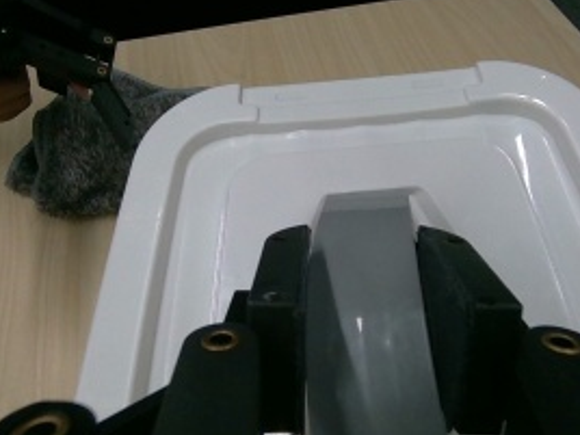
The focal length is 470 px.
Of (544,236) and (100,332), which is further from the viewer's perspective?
(544,236)

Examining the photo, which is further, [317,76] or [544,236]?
[317,76]

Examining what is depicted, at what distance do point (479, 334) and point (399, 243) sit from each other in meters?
0.033

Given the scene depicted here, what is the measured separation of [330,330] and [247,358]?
2.5 centimetres

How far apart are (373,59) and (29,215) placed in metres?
0.335

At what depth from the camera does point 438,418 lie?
2.93 inches

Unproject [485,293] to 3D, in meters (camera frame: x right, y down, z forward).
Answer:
(0.031, 0.012, 0.073)

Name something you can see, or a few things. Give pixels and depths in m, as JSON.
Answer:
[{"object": "white lid", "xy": [182, 187], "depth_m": 0.176}, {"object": "grey handle", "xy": [371, 284], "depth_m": 0.091}]

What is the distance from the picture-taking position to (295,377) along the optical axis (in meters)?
0.074

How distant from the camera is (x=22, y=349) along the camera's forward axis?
311mm

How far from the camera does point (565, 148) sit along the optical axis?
0.166 metres

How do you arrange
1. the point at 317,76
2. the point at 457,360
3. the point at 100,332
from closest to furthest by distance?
the point at 457,360 → the point at 100,332 → the point at 317,76

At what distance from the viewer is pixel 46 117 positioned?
0.363m

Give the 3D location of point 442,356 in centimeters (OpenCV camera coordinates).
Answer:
(2.7, 2.4, 8.1)

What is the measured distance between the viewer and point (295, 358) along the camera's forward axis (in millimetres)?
74

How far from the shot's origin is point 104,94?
0.972 ft

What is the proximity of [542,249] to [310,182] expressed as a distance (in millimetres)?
84

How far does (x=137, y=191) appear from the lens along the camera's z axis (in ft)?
0.557
